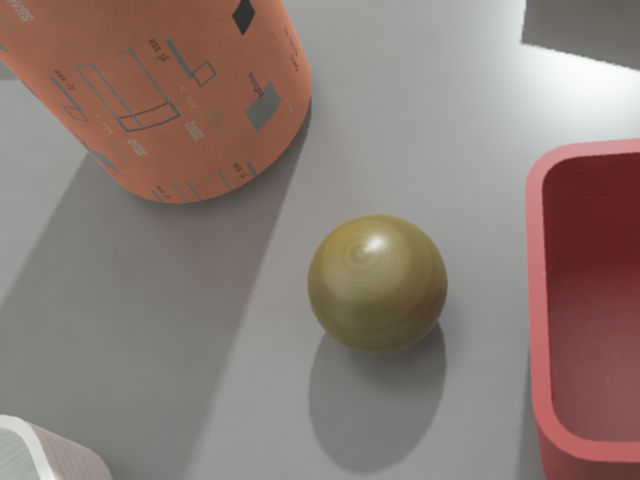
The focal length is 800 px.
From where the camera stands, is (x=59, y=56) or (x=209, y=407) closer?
(x=59, y=56)

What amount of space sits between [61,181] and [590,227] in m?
0.194

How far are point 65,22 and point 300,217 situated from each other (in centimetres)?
10.1

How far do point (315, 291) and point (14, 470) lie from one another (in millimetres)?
111

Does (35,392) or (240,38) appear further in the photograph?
(35,392)

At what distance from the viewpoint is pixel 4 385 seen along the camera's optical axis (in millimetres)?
271

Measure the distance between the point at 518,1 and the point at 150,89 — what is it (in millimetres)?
139

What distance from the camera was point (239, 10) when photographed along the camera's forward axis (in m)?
0.229

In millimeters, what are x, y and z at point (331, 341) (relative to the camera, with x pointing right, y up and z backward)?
(4, -31, -246)

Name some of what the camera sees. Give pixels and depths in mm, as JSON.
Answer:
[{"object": "ball", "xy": [377, 284], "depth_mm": 209}]

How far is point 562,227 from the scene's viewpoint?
218 mm

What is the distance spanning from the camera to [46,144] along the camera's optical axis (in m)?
0.318

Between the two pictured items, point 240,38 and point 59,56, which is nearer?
point 59,56

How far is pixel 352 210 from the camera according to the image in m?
0.265

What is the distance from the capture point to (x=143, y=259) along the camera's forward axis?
0.917ft

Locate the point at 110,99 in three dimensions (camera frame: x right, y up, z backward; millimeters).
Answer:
(-59, 40, -227)

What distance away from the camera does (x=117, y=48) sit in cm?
21.0

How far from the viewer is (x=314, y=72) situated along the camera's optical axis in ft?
0.974
